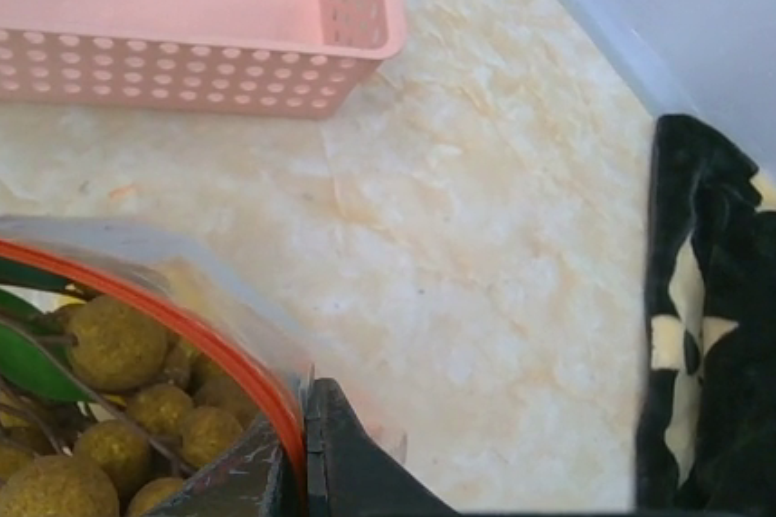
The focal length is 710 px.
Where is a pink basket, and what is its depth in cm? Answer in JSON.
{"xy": [232, 0], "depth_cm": 42.6}
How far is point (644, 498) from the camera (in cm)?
42.4
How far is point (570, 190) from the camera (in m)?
0.474
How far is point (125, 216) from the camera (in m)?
0.377
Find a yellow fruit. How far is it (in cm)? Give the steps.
Pixel: (113, 443)
Edge pixels: (90, 426), (145, 481)
Apparent span = √((145 − 90)² + (481 − 426)²) = 78 px
Real span ≈ 1.8 cm
Distance from the camera = focal length × real span ÷ apparent span = 710 × 1.8 ÷ 78 = 16.4 cm
